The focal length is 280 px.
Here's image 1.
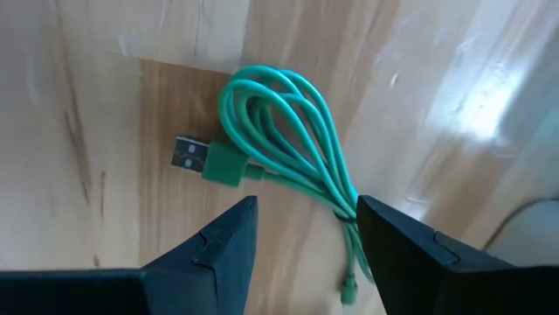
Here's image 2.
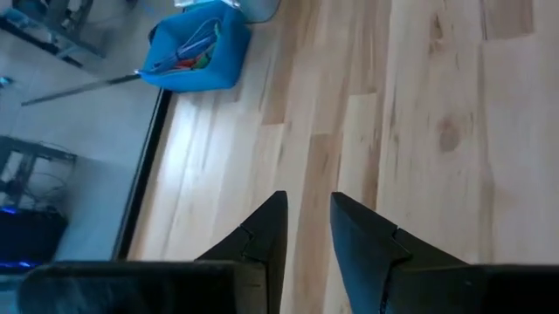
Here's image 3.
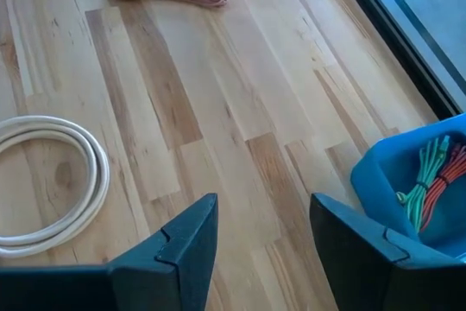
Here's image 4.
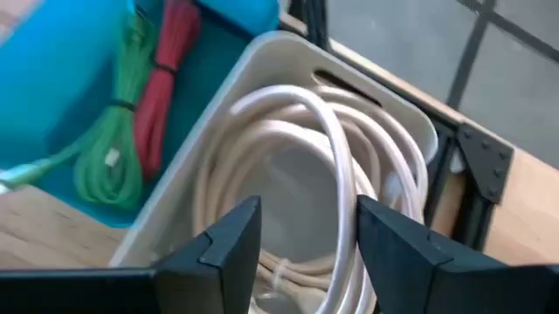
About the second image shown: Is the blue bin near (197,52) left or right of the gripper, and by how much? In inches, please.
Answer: left: 6
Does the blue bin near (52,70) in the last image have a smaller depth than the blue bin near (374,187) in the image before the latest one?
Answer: yes
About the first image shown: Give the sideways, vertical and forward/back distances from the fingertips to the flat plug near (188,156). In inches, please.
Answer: left: 2; up: 1; forward: 0
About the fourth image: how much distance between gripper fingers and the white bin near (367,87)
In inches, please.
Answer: 4
